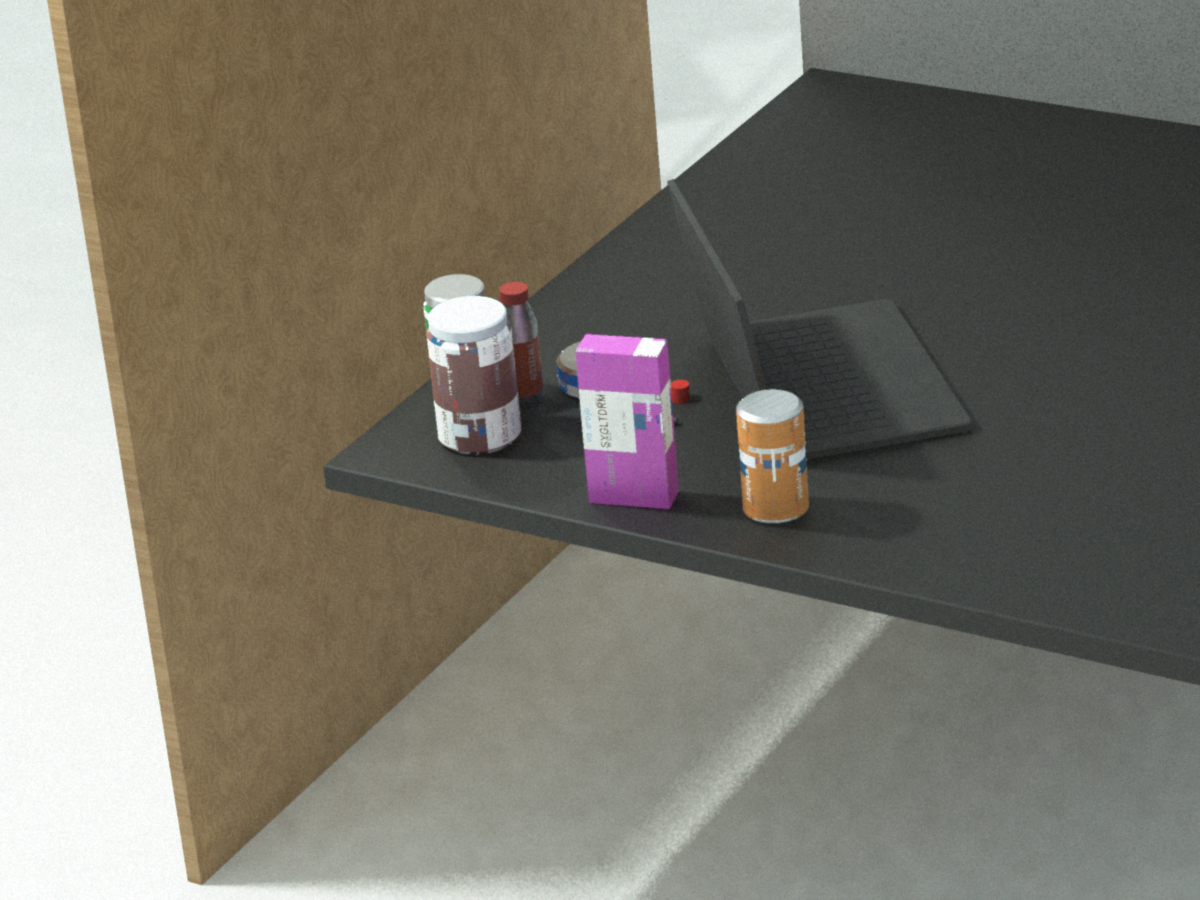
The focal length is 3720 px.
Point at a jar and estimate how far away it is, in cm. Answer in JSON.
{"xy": [473, 375], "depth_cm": 383.8}
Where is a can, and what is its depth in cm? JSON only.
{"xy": [772, 457], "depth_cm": 367.0}
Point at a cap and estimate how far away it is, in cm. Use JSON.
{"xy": [680, 391], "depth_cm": 394.5}
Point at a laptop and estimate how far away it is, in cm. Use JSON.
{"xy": [826, 360], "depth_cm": 398.5}
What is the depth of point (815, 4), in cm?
467.1
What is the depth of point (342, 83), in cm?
424.1
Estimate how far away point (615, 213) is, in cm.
485.7
